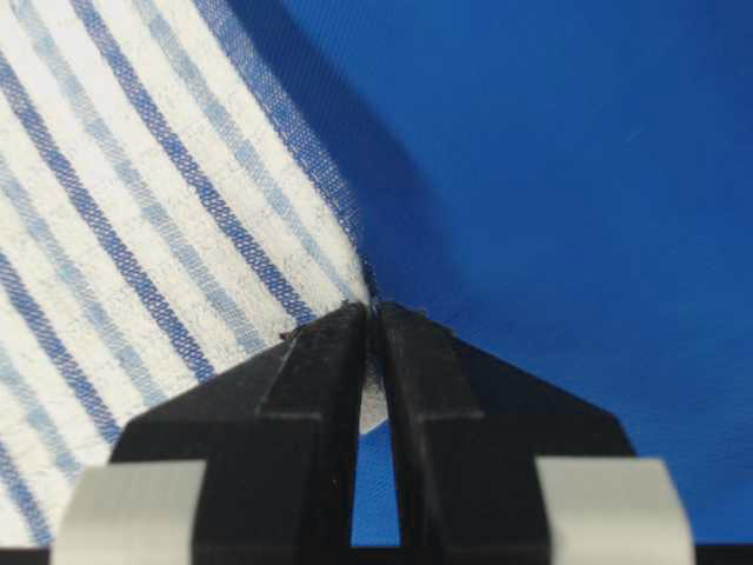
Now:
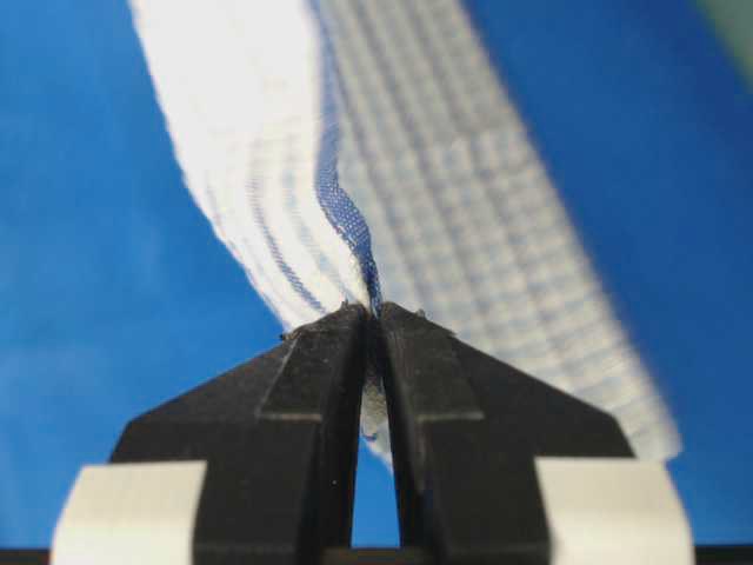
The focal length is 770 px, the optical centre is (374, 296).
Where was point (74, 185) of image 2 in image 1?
out of view
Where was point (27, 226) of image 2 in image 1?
out of view
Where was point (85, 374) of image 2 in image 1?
out of view
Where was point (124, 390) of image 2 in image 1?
out of view
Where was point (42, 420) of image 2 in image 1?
out of view
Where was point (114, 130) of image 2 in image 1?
out of view
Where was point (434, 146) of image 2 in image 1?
out of view
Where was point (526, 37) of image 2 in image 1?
out of view
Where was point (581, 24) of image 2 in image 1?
out of view
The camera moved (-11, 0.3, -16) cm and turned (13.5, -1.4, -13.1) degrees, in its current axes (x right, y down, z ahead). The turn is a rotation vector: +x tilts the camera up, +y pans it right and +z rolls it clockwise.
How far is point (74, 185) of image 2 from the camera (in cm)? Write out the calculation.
Match in image 1: out of view, so can't triangulate
Estimated depth ≈ 37.3 cm
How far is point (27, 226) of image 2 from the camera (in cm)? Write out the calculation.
Match in image 1: out of view, so can't triangulate
Estimated depth ≈ 36.5 cm
